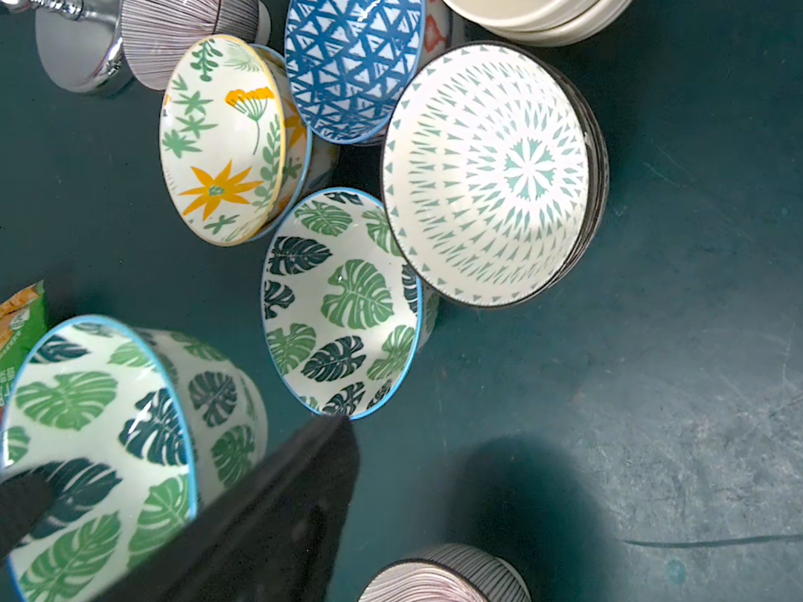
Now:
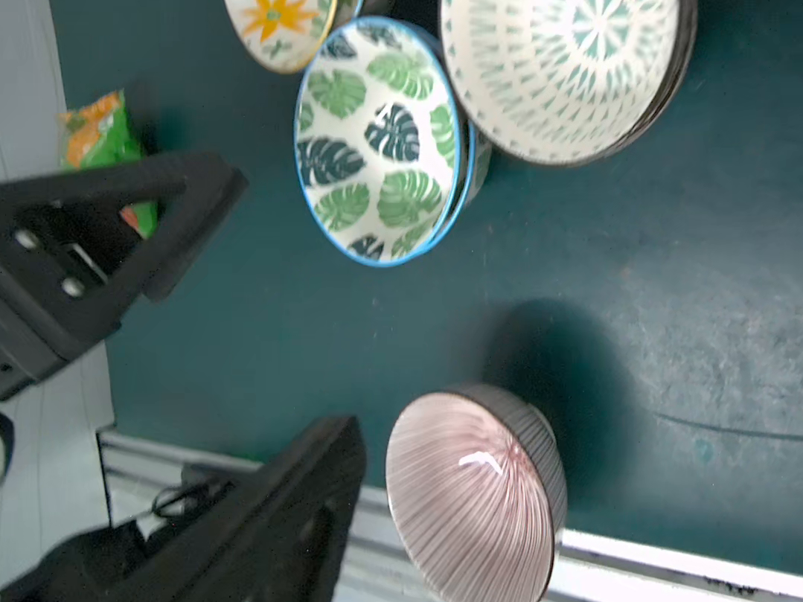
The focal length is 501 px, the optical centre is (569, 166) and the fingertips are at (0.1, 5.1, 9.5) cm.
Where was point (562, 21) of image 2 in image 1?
[495, 170]
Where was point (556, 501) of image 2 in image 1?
out of view
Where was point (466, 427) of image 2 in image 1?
[433, 598]
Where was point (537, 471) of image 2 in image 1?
out of view
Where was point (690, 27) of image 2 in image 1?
[601, 168]
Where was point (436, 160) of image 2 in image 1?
[403, 307]
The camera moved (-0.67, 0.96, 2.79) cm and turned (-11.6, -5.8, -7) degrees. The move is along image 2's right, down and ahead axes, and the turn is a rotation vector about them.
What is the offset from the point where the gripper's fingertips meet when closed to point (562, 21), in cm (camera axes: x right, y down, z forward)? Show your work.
Same point in image 1: (495, 170)
Lens distortion: small, but non-square pixels can throw off triangulation
Estimated depth ≈ 25.6 cm
Right of the camera ≈ -0.4 cm
Down from the camera ≈ -6.9 cm
Offset = (right, down, depth) - fingertips = (-0.4, -6.9, 25.6) - (0.1, 5.1, 9.5) = (-0.5, -12.0, 16.1) cm
Would the fingertips close on that exact spot? no
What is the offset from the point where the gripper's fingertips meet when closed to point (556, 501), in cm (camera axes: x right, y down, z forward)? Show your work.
Same point in image 1: out of view, so can't triangulate
Estimated depth ≈ 24.7 cm
Right of the camera ≈ -0.7 cm
Down from the camera ≈ 15.4 cm
Offset = (right, down, depth) - fingertips = (-0.7, 15.4, 24.7) - (0.1, 5.1, 9.5) = (-0.8, 10.3, 15.2) cm
Would the fingertips close on that exact spot? no
